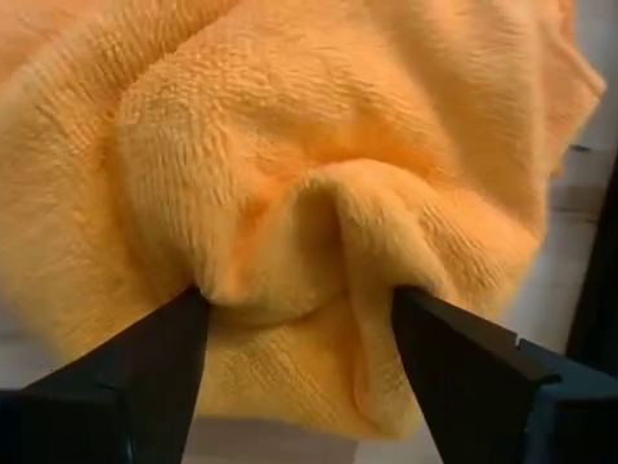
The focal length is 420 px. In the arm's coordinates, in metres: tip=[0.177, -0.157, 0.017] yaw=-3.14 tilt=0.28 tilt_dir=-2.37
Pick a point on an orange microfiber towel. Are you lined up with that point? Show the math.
Orange microfiber towel: pixel (289, 154)
Spot straight below the gripper: (307, 304)
Offset right in the picture ≈ -0.006 m
Offset up in the picture ≈ 0.039 m
Picture right, in the arm's axes = (cos(yaw), sin(yaw)) = (cos(-3.14), sin(-3.14)) = (-1.000, -0.002)
Picture up, in the arm's axes = (-sin(yaw), cos(yaw)) = (0.002, -1.000)
Move = offset right × picture right + offset up × picture up = -0.006 × (-1.000, -0.002) + 0.039 × (0.002, -1.000) = (0.006, -0.039) m
Goal = tip + move = (0.177, -0.157) + (0.006, -0.039) = (0.183, -0.196) m
Length of the move = √(0.006² + (-0.039)²) = 0.039 m
Lined up (within 0.02 m)? 0.039 ≥ 0.02, so no
